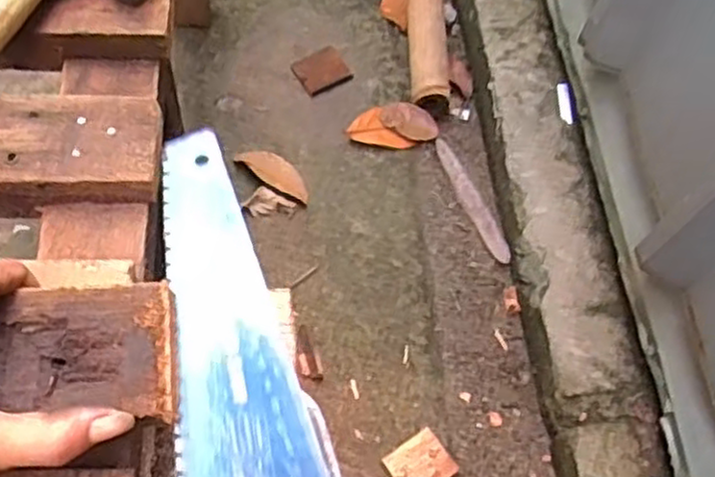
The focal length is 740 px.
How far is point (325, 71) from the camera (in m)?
0.98
